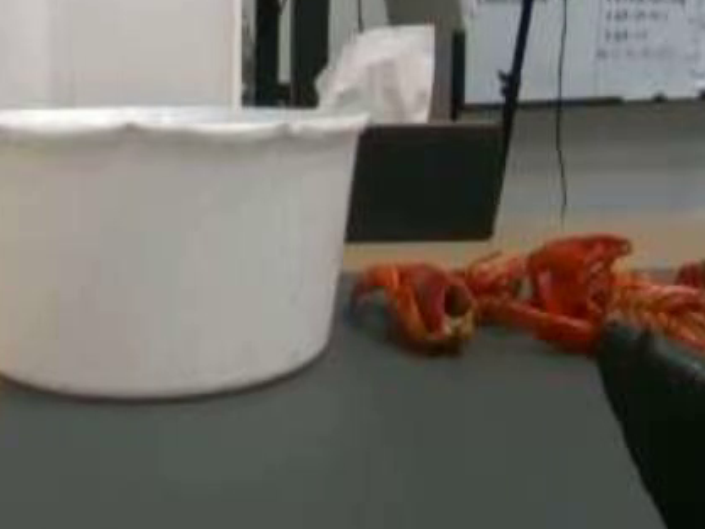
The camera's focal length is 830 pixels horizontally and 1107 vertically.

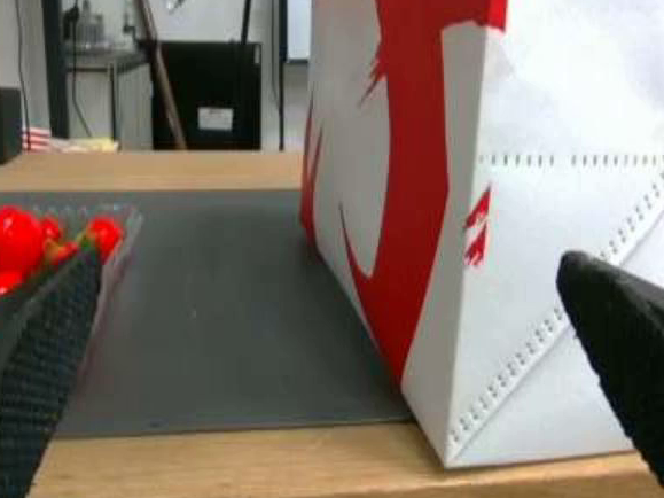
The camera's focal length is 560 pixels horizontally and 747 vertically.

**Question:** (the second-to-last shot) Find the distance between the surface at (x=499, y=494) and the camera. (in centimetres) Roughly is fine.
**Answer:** It's roughly 28 cm from the lens.

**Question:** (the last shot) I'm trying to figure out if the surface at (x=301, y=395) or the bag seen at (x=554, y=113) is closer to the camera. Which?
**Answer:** The nearer one is the bag seen at (x=554, y=113).

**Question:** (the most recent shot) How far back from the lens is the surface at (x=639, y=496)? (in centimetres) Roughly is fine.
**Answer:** Looks like 22 cm.

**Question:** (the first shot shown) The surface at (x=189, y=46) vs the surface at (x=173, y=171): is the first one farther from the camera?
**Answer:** yes

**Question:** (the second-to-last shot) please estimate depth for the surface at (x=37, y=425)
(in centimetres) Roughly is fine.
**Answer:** Somewhere near 31 cm.

